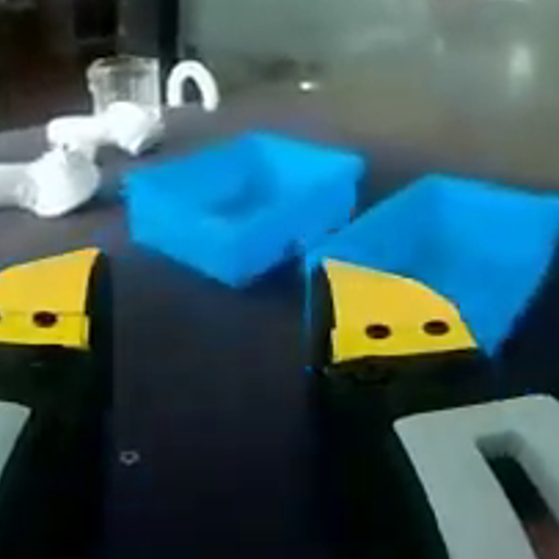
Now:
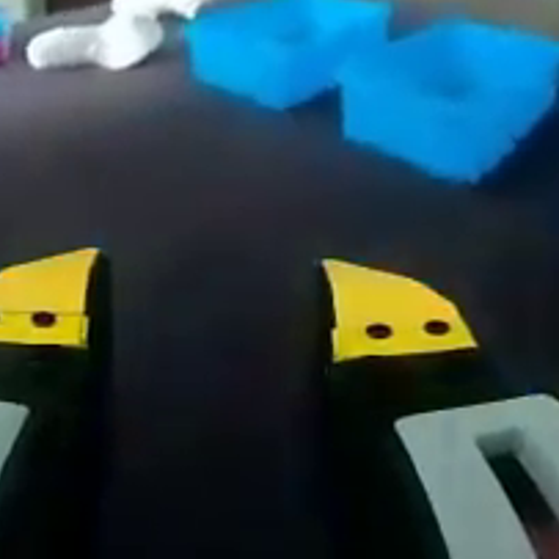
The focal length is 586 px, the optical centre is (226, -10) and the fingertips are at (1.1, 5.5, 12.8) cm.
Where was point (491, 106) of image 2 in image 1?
[486, 283]
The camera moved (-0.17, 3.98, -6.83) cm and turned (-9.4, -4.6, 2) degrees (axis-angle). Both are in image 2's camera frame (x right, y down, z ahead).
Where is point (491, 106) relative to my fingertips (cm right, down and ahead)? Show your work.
Same point in image 1: (486, 283)
Lens distortion: too large to triangulate
Depth: about 31.6 cm
Right of the camera: about 15.6 cm
Down from the camera: about 6.8 cm
From the fingertips = (right, down, depth) - fingertips = (15.6, 6.8, 31.6) - (1.1, 5.5, 12.8) = (14.5, 1.3, 18.8) cm
Between the fingers? no
